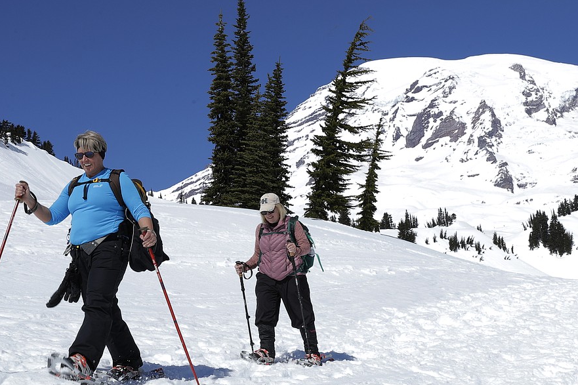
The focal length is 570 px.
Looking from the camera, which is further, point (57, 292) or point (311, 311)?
point (311, 311)

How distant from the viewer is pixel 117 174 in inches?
211

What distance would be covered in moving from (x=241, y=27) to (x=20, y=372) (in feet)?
127

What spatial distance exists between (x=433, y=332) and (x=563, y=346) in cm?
220

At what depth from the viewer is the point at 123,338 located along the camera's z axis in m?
5.58

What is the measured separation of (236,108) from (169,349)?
3309cm

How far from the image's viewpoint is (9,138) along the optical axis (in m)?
57.7

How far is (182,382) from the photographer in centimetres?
573

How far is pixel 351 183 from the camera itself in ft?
118

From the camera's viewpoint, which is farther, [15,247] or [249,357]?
[15,247]

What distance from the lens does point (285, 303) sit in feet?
24.9

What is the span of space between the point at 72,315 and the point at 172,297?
3.38 metres

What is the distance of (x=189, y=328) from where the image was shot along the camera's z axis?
356 inches

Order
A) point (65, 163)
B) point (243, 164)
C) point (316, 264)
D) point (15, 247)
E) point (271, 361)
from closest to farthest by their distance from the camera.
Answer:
point (271, 361) → point (15, 247) → point (316, 264) → point (243, 164) → point (65, 163)

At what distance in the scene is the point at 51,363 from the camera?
5.03 metres

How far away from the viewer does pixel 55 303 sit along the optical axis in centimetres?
537

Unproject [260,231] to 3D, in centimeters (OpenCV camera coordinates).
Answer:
(-37, 51, 750)

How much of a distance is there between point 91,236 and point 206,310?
6065 millimetres

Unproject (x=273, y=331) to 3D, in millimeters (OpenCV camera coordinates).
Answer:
(-198, 1764, 7268)

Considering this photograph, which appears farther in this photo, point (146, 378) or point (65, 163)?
point (65, 163)

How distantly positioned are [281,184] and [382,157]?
10.5 metres

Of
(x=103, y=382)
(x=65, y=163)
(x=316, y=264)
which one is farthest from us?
(x=65, y=163)

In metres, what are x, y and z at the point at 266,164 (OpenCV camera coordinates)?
(-1.42, -1.77, 36.82)
